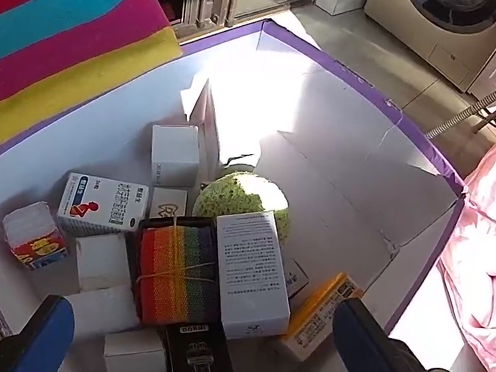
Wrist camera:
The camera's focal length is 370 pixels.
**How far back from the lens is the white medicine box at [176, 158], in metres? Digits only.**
0.303

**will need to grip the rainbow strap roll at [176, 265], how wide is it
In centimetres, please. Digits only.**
5.1

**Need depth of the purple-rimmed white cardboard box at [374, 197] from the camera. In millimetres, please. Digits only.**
322

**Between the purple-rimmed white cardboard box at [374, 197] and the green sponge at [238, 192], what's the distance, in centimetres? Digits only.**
14.4

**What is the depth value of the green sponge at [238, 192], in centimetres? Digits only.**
27.5

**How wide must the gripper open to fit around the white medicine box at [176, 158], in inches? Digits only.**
1.6

